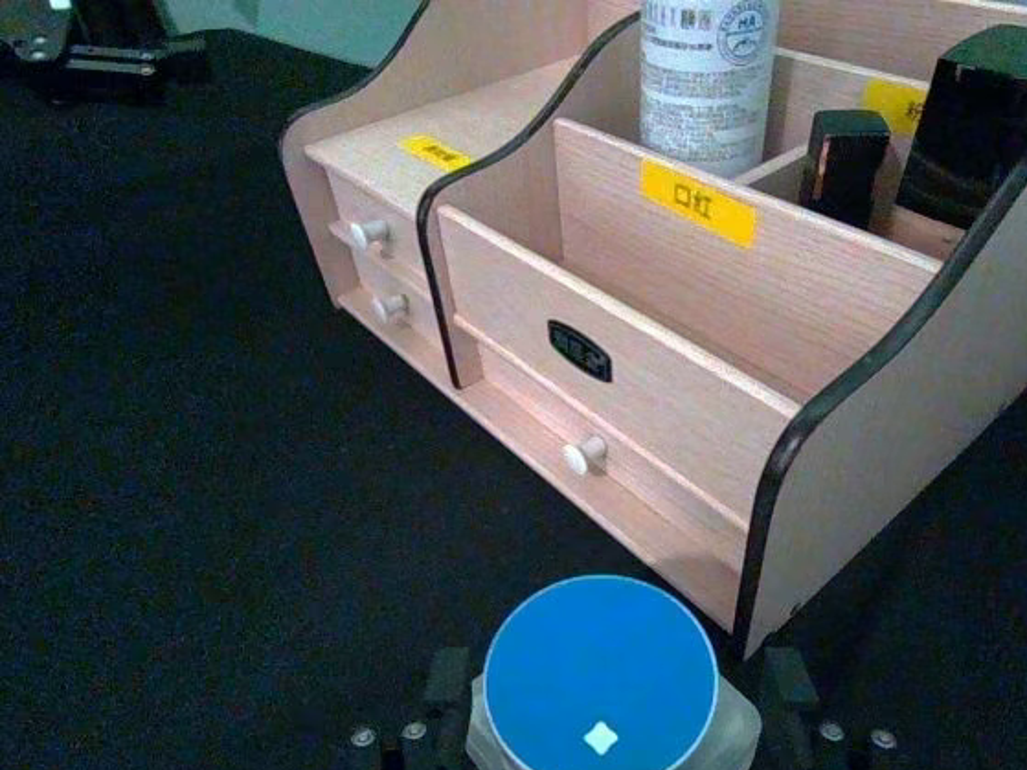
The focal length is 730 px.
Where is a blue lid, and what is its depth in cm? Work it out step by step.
Location: (601, 669)
Edge pixels: (484, 683), (717, 683)
Size in the image = 717 - 484 = 233 px
Real size ≈ 5.2 cm
Depth = focal length * real size / size in the image = 730 * 5.2 / 233 = 16.3 cm
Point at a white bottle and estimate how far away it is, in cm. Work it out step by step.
Location: (708, 50)
Edge pixels: (642, 89), (768, 89)
Size in the image = 768 - 642 = 126 px
Real size ≈ 4.2 cm
Depth = focal length * real size / size in the image = 730 * 4.2 / 126 = 24.3 cm
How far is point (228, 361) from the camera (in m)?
0.352
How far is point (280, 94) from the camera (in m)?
0.630
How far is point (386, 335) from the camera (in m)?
0.348
